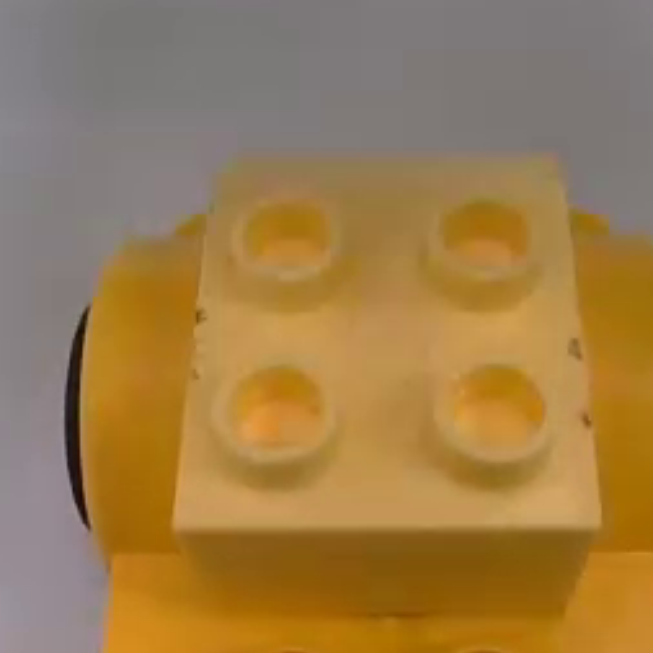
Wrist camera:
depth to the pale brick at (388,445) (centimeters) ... 7.6
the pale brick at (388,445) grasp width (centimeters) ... 3.1
